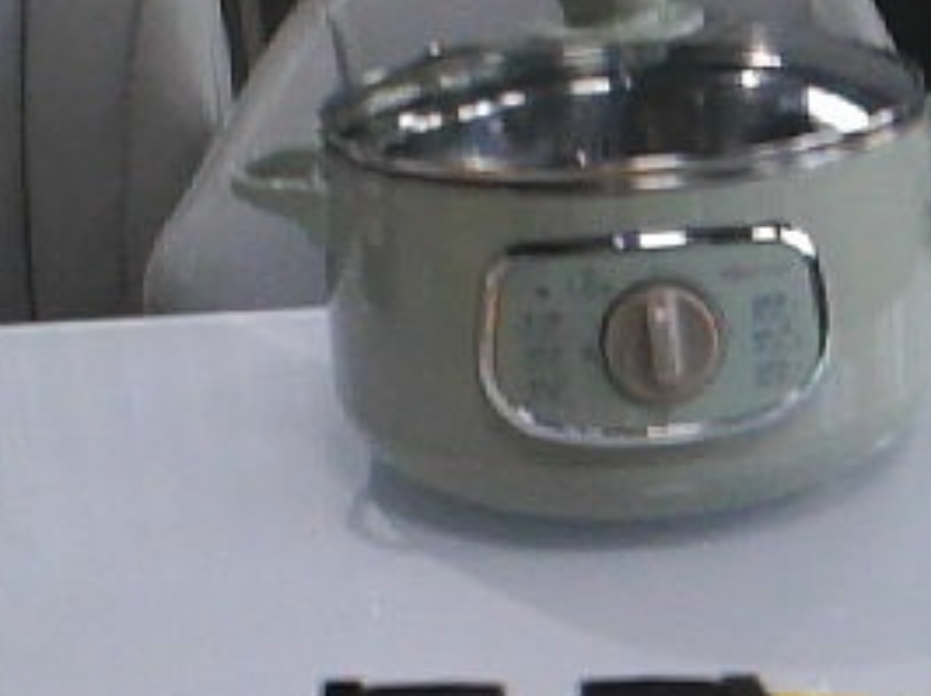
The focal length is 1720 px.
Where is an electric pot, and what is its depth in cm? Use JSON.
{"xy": [631, 271], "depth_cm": 58.9}
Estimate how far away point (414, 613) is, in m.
0.61
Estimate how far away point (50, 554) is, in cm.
67.4
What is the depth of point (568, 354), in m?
0.60
